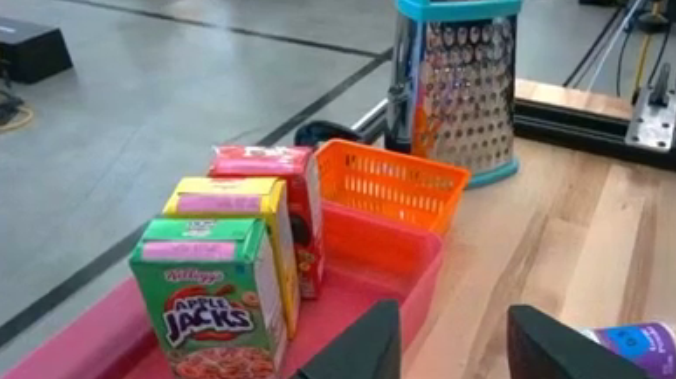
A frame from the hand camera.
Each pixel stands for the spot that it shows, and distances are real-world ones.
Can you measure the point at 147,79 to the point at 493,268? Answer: 2888 millimeters
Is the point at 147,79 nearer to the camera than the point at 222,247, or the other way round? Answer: the point at 222,247
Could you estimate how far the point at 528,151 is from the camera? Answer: 661 millimeters
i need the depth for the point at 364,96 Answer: 2801 millimeters
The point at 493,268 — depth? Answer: 496 millimeters
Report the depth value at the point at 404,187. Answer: 561 millimeters
